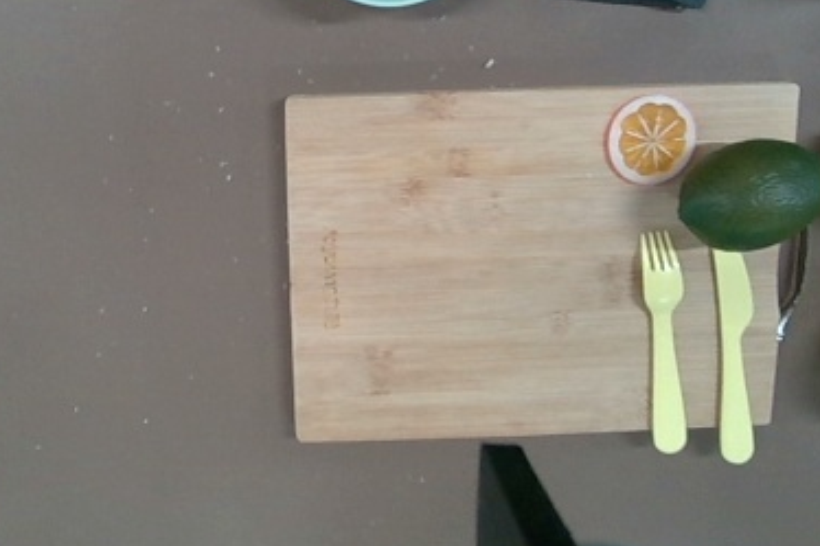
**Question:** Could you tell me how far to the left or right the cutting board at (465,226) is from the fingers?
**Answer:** right by 127mm

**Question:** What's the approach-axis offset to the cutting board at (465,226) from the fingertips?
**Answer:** ~386mm

